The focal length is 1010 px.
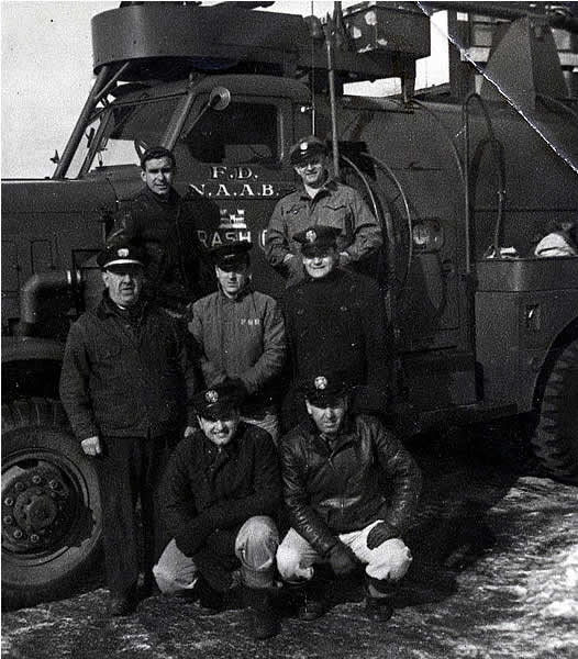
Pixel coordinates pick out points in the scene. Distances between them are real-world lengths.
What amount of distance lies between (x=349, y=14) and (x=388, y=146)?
1.06m

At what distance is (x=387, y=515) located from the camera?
457 cm

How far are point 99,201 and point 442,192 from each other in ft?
7.58

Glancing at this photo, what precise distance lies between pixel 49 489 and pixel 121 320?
88cm

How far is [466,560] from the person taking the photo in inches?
212

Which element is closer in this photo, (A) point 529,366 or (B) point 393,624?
(B) point 393,624

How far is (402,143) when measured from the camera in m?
6.41

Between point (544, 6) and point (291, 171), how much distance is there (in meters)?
2.36

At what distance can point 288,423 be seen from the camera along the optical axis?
5066mm

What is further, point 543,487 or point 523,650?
point 543,487

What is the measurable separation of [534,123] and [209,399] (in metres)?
3.74

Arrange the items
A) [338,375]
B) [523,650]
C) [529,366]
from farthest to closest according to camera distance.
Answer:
[529,366] > [338,375] > [523,650]

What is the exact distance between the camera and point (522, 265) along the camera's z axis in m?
6.37

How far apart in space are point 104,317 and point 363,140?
2385 mm

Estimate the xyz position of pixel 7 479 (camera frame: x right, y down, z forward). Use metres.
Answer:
(-1.32, 0.70, 4.70)

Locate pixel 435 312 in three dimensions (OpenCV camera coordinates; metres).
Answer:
(0.93, -0.11, 6.38)

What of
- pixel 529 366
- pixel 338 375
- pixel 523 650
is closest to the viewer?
pixel 523 650

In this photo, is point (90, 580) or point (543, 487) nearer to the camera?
point (90, 580)

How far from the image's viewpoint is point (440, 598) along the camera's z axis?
486 cm

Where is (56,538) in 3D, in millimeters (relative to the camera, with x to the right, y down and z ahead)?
(-1108, 998, 4797)

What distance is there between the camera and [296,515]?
14.9ft

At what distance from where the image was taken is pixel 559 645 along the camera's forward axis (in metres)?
4.20

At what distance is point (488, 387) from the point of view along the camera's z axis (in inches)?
256
